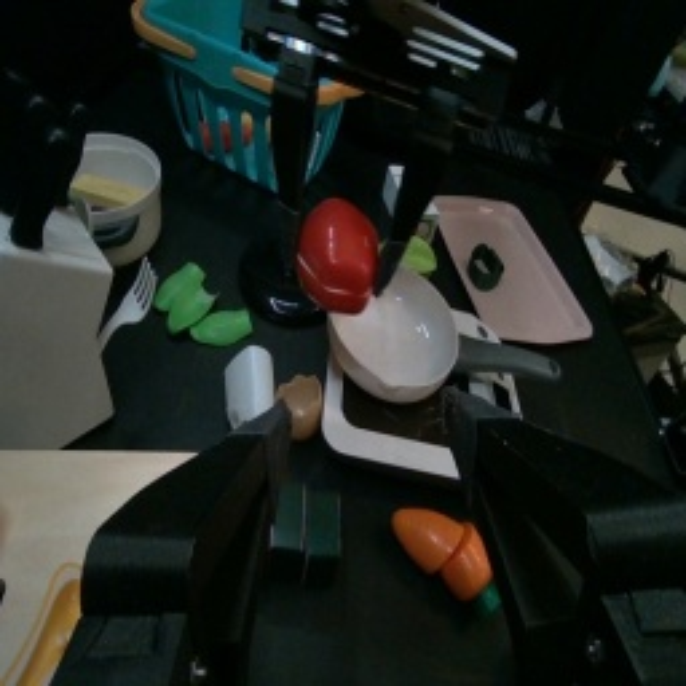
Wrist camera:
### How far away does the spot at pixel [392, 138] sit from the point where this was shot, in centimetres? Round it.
68 cm.

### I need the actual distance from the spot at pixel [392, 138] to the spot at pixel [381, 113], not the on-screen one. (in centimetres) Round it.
3 cm.

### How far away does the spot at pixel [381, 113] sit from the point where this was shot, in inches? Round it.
27 in.

